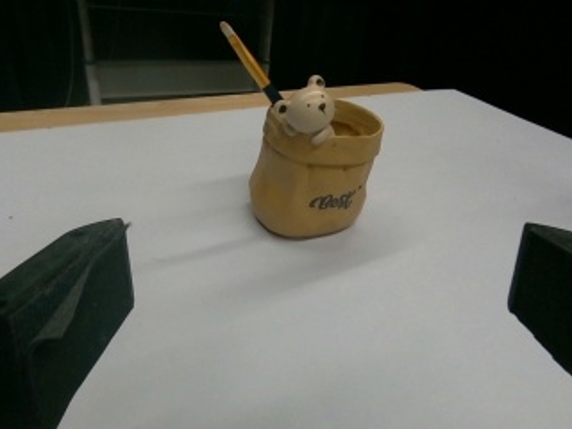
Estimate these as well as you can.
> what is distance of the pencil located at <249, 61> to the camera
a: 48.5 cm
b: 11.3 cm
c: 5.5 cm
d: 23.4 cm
d
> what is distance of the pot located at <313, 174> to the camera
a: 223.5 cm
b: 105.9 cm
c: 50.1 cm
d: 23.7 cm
d
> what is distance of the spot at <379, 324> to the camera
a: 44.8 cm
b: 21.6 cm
b
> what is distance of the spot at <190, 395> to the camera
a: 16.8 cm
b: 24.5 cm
a
